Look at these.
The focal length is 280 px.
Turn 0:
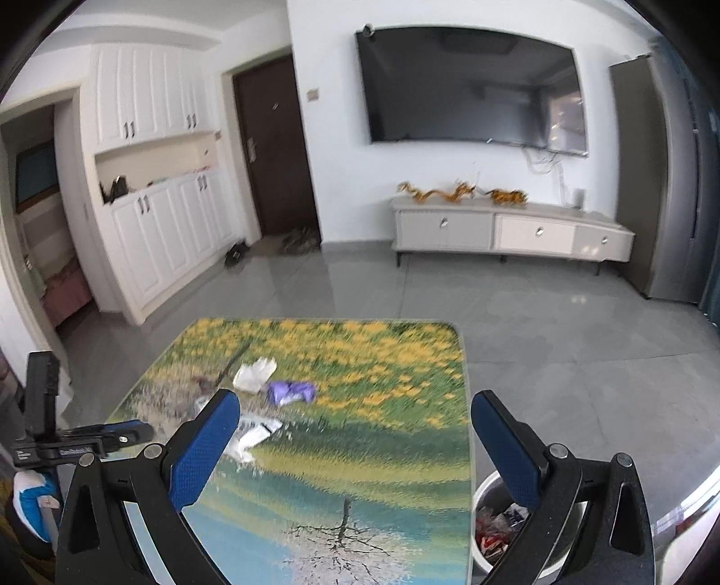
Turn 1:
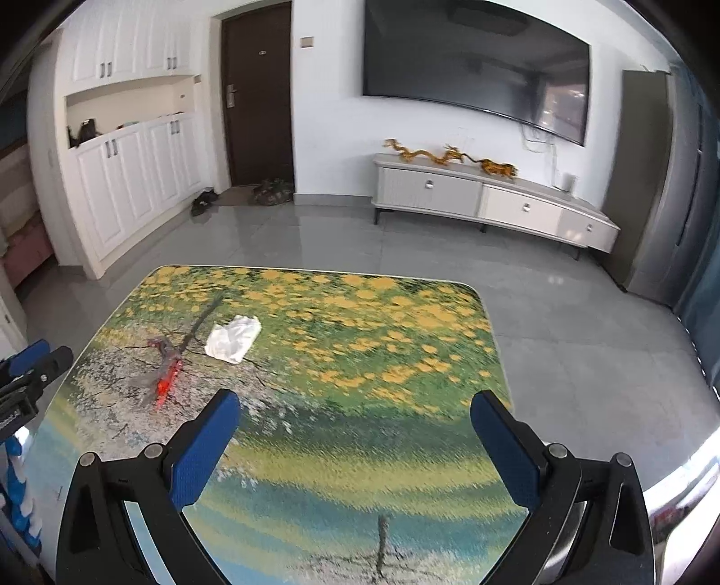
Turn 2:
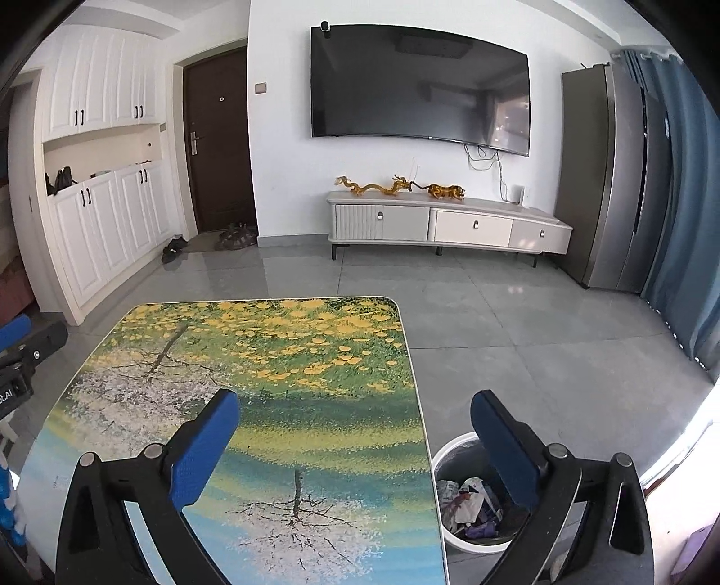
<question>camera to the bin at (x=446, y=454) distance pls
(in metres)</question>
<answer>0.445 metres</answer>
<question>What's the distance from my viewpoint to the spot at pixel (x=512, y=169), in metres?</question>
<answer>1.654 metres</answer>
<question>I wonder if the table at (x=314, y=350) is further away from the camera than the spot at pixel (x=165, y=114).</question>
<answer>no</answer>
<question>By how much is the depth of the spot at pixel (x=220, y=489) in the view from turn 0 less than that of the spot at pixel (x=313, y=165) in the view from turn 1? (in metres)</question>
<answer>1.497 metres</answer>
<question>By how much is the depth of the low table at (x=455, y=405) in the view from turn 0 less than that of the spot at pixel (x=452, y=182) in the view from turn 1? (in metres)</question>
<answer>1.073 metres</answer>
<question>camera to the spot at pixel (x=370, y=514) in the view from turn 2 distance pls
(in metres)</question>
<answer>0.198 metres</answer>
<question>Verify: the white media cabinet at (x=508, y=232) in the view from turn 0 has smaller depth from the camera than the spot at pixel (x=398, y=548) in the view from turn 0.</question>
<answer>no</answer>
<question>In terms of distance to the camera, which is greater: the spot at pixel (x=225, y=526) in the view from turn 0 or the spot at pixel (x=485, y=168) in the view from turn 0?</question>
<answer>the spot at pixel (x=485, y=168) in the view from turn 0</answer>
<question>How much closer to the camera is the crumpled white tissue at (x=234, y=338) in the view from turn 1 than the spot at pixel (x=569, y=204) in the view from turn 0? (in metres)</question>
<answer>1.169 metres</answer>
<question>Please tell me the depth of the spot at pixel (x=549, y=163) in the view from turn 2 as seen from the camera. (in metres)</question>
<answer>1.566 metres</answer>
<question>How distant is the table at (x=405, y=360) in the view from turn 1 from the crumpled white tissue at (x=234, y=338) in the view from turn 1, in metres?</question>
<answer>0.198 metres</answer>
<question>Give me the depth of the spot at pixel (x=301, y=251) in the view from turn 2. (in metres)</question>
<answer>1.957 metres</answer>
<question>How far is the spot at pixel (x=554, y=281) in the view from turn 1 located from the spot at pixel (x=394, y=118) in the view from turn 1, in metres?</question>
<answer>1.393 metres</answer>
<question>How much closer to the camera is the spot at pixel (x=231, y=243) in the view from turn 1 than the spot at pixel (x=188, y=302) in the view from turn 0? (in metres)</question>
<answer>0.330 metres</answer>
